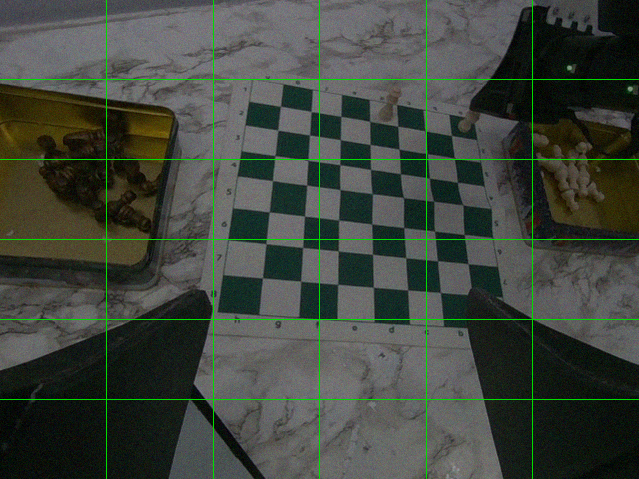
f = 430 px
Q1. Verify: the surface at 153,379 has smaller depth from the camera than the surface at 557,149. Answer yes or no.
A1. yes

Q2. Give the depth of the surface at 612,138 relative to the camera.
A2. 0.561 m

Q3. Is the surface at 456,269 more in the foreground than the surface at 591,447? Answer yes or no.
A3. no

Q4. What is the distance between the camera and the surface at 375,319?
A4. 0.424 m

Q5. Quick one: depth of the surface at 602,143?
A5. 0.570 m

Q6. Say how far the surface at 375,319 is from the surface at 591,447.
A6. 0.360 m

